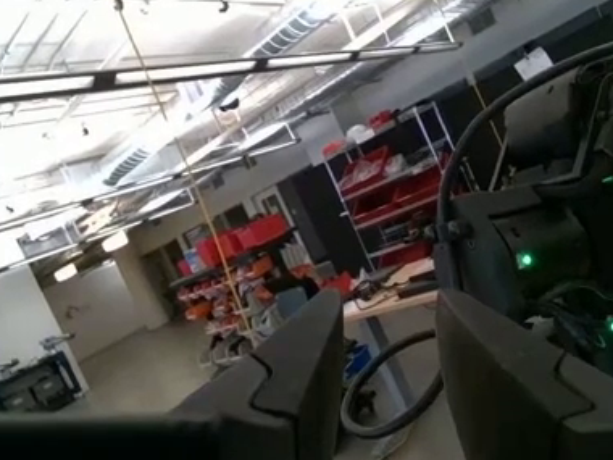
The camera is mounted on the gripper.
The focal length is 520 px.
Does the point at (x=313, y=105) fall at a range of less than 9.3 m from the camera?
yes
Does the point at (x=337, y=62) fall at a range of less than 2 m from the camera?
no
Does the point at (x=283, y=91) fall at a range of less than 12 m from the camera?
yes
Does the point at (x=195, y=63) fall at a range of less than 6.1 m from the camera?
yes
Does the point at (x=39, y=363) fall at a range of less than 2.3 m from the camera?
no
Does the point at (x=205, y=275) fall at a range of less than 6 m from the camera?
yes
